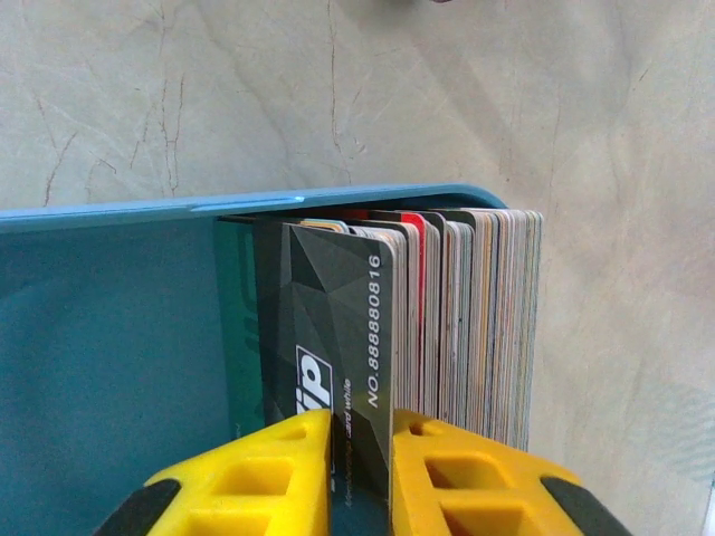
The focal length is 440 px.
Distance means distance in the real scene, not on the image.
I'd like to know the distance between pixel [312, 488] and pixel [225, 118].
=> ~10.7 cm
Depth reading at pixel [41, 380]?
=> ~11.3 cm
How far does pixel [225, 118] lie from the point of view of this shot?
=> ~13.0 cm
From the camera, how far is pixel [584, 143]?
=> ~22.0 cm
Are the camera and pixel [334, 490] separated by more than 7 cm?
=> yes
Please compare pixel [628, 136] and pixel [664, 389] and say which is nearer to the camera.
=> pixel [628, 136]
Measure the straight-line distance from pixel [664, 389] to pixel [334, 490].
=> ~32.7 cm
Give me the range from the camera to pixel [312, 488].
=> ~6.2 cm
